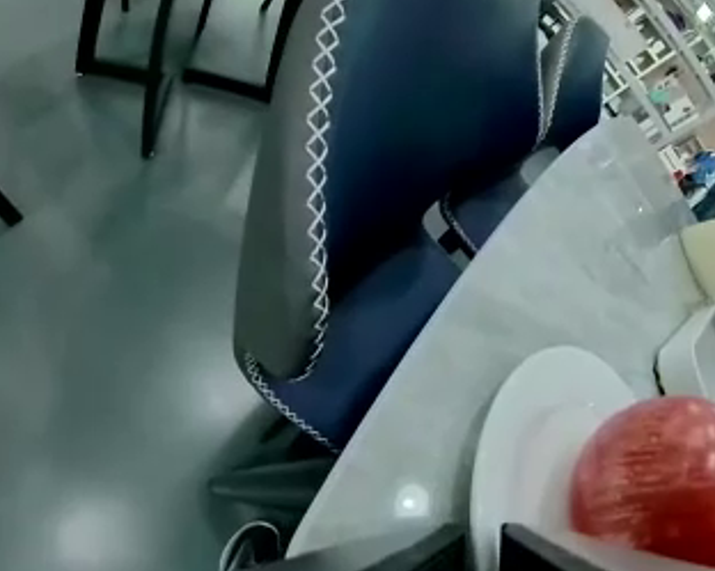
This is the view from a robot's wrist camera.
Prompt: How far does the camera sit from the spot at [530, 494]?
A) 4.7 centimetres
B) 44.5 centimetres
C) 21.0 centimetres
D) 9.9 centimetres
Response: D

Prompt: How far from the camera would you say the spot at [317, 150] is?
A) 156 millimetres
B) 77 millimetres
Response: A

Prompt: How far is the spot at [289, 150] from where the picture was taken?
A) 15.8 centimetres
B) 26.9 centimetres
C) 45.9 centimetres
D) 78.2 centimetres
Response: A

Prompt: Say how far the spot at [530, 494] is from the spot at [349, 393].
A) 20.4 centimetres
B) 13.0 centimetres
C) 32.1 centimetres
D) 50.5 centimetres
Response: C

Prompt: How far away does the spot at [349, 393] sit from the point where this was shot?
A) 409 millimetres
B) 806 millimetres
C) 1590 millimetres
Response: A

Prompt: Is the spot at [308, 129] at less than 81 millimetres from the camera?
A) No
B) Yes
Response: A

